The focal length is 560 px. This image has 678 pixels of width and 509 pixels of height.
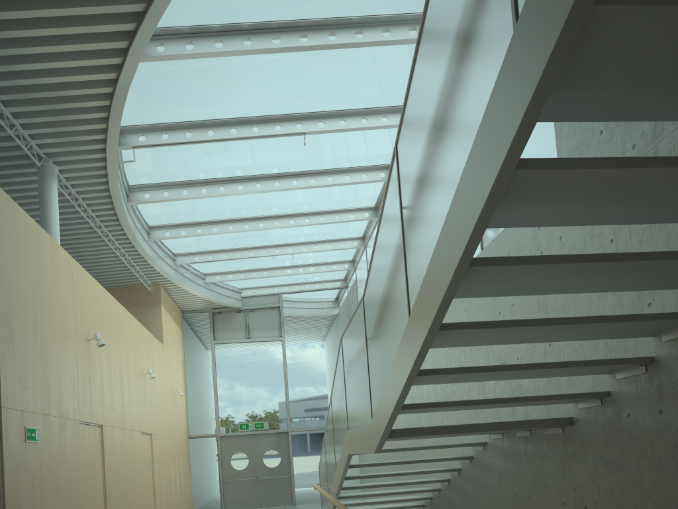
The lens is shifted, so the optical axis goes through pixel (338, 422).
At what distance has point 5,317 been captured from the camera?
17.0 ft

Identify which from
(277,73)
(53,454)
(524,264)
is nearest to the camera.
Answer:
(524,264)

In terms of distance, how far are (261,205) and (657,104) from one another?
31.2 feet

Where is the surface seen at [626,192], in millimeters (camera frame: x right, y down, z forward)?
(1053, -845, 2063)

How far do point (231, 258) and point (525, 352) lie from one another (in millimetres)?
9035

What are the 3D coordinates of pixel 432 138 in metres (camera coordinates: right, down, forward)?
(0.41, -1.24, 2.46)

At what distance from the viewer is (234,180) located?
926 centimetres

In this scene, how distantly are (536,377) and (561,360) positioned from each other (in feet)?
2.91

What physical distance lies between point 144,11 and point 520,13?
4.78 metres

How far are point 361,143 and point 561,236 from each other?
5.31m

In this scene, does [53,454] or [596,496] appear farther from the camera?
[53,454]

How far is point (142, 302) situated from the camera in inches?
503

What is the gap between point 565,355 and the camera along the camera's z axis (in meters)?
4.43

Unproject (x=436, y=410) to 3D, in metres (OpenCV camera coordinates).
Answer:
(0.70, -0.09, 4.05)

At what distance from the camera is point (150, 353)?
37.1 ft

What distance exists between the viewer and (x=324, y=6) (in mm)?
5745

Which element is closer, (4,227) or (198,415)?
(4,227)

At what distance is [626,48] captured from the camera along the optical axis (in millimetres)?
1519

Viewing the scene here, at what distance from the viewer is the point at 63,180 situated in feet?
24.6

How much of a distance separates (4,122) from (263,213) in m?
5.23

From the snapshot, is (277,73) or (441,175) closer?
(441,175)

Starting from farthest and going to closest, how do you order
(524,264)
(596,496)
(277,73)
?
1. (277,73)
2. (596,496)
3. (524,264)

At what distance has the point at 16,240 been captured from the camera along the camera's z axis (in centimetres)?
551
